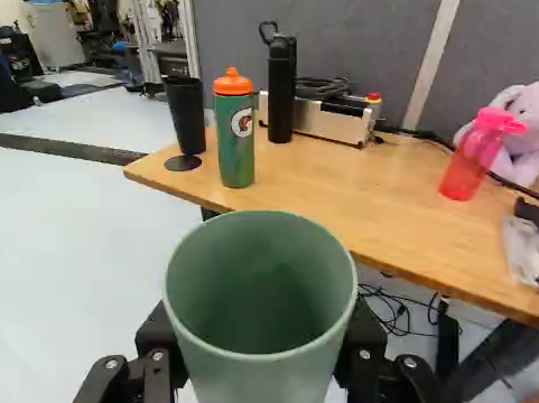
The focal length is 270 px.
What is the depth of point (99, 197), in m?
1.694
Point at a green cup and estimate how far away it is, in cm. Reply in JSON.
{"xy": [259, 291], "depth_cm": 15.4}
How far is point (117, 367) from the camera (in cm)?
11.7
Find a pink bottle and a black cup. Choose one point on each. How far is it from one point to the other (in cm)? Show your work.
Pink bottle: at (479, 148), depth ≈ 48.1 cm
Black cup: at (184, 92), depth ≈ 57.7 cm
Offset across the image ≈ 58.4 cm
Depth offset = 57.7 - 48.1 = 9.6 cm
Distance = sqrt(offset across the image^2 + depth offset^2) = sqrt(58.4^2 + 9.6^2) = 59.2 cm
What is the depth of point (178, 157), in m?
0.667
